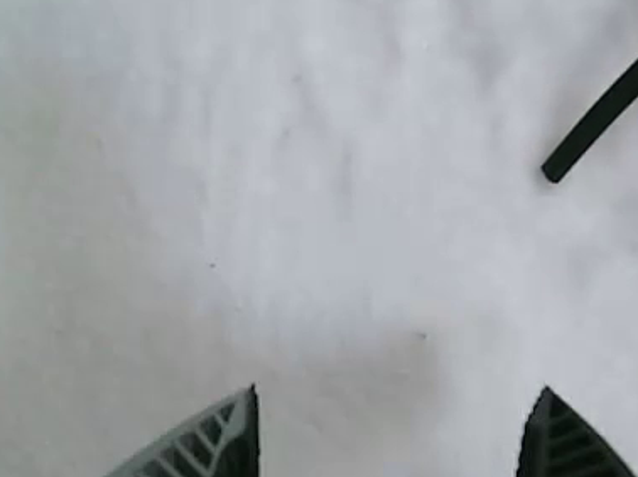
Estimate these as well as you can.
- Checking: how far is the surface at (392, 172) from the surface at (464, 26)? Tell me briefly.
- Approximately 1.2 in.
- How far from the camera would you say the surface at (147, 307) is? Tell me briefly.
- Maybe 6.1 in.
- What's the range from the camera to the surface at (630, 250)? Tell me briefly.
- It's 5.4 in away.
